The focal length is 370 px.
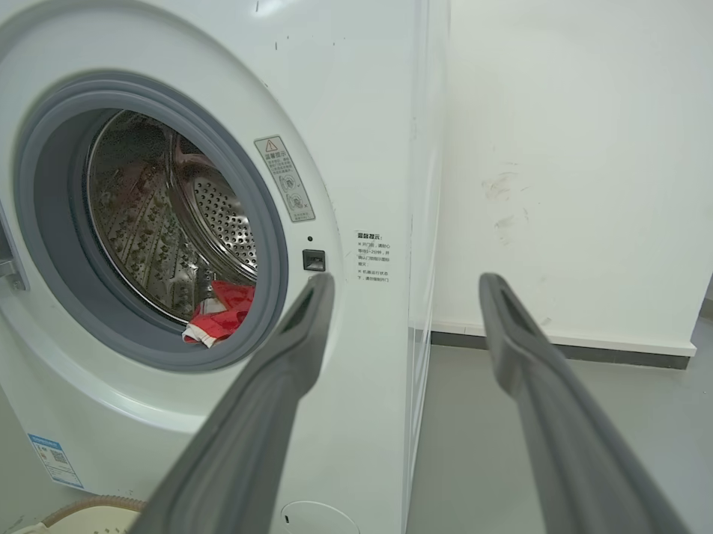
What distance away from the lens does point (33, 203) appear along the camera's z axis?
0.456 meters

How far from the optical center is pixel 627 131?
29.03 inches

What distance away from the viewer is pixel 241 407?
71mm

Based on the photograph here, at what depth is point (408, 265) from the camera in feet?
1.096

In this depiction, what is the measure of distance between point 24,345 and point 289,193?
1.476ft

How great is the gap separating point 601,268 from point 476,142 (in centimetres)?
44.2

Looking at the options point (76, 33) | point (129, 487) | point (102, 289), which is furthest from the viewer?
point (129, 487)

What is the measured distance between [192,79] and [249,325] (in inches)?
9.82

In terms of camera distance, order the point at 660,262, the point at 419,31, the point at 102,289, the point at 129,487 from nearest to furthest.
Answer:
the point at 419,31, the point at 102,289, the point at 129,487, the point at 660,262

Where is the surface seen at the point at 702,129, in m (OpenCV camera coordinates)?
(0.739, -0.298, 0.692)

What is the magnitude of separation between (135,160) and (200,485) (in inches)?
29.57

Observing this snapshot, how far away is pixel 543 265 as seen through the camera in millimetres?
891

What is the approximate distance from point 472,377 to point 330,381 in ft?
2.073

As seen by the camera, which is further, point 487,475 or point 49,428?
point 487,475

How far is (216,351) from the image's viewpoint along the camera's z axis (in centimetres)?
46.3

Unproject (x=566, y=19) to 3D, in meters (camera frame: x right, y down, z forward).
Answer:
(0.428, -0.512, 0.697)

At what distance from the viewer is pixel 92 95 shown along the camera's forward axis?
0.373 meters

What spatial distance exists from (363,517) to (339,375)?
9.44 inches

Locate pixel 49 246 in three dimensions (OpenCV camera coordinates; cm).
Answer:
(-37.1, -2.5, 48.3)

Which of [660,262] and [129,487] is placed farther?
[660,262]

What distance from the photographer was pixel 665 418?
741 millimetres

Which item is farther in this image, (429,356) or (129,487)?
(429,356)

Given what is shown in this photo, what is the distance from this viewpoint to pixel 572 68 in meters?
0.727
